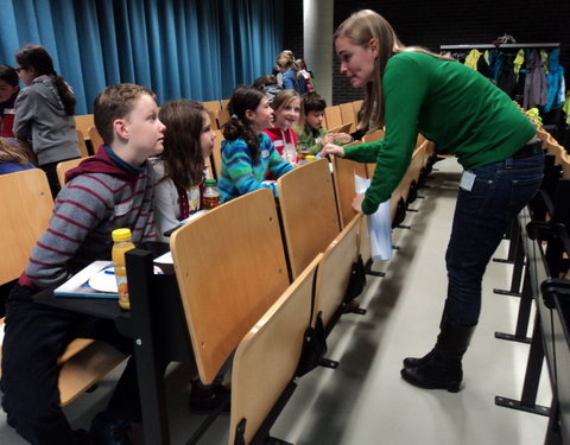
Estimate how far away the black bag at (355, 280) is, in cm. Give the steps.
Edge pixels: (359, 255), (348, 303)
Real size across the view ≈ 20.4 cm
Size in pixels = √((359 - 348)² + (303 - 255)²) = 49 px
Focal length ≈ 430 px
Distance = focal length · real size / size in pixels = 430 · 20.4 / 49 = 179.0 cm
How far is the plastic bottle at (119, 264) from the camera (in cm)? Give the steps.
Edge pixels: (124, 228), (121, 308)
Real size across the view ≈ 18.7 cm
Size in pixels = √((124 - 121)² + (308 - 228)²) = 80 px
Distance = focal length · real size / size in pixels = 430 · 18.7 / 80 = 100.5 cm
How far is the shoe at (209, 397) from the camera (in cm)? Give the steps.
Edge pixels: (189, 396), (229, 396)
Real size across the view ≈ 15.0 cm
Size in pixels = 229 - 189 = 40 px
Distance = focal length · real size / size in pixels = 430 · 15.0 / 40 = 161.2 cm
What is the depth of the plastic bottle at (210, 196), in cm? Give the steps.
Edge pixels: (210, 178), (210, 209)
Real size across the view ≈ 12.5 cm
Size in pixels = 209 - 178 = 31 px
Distance = focal length · real size / size in pixels = 430 · 12.5 / 31 = 173.4 cm
